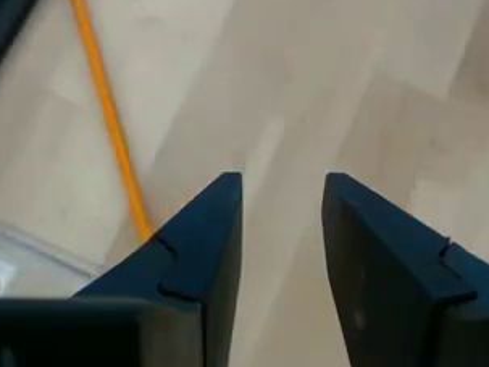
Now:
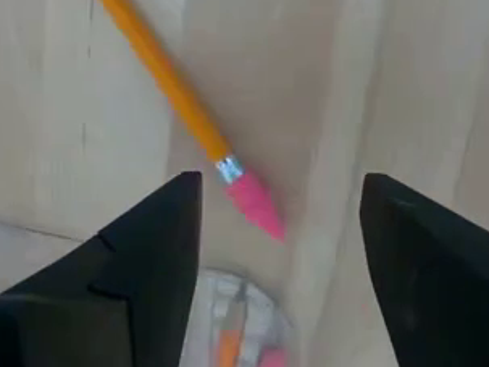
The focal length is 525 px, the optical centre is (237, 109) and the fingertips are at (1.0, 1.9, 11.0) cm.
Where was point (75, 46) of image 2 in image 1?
[79, 158]
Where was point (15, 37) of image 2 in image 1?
[45, 138]
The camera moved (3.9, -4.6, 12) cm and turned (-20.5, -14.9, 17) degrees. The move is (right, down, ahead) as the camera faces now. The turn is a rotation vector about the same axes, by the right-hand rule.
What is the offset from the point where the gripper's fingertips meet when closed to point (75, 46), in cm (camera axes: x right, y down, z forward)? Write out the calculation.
Same point in image 1: (79, 158)
Lens distortion: small
Corrected for the turn = (79, 158) rotated by (20.5, 14.9, -17) degrees = (211, -6)
Disparity in x = 211 - 75 = 136 px
Pixels from centre = 211 - 237 = -26 px
Depth = (focal length * move right - pixels from centre * move ahead) / disparity = (525 * 3.9 - (-26) * 12) / 136 = (2047.5 - (-312)) / 136 = 2359.5 / 136 = 17.3 cm
Right of the camera = (x - centre x) * depth / focal length = (75 - 237) * 17.3 / 525 = -5.3 cm
Down from the camera = (y - centre y) * depth / focal length = (46 - 109) * 17.3 / 525 = -2.1 cm
From the fingertips = (right, down, depth) - fingertips = (-5.3, -2.1, 17.3) - (1.0, 1.9, 11.0) = (-6.3, -4.0, 6.3) cm
Would closing now pinch that exact spot? no
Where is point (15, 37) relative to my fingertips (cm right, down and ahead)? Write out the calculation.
Same point in image 1: (45, 138)
Lens distortion: small
Corrected for the turn = (45, 138) rotated by (20.5, 14.9, -17) degrees = (174, -15)
Disparity in x = 174 - 15 = 159 px
Pixels from centre = 174 - 237 = -63 px
Depth = (focal length * move right - pixels from centre * move ahead) / disparity = (525 * 3.9 - (-63) * 12) / 159 = (2047.5 - (-756)) / 159 = 2803.5 / 159 = 17.6 cm
Right of the camera = (x - centre x) * depth / focal length = (15 - 237) * 17.6 / 525 = -7.4 cm
Down from the camera = (y - centre y) * depth / focal length = (37 - 109) * 17.6 / 525 = -2.4 cm
From the fingertips = (right, down, depth) - fingertips = (-7.4, -2.4, 17.6) - (1.0, 1.9, 11.0) = (-8.4, -4.3, 6.6) cm
Would closing now pinch that exact spot? no
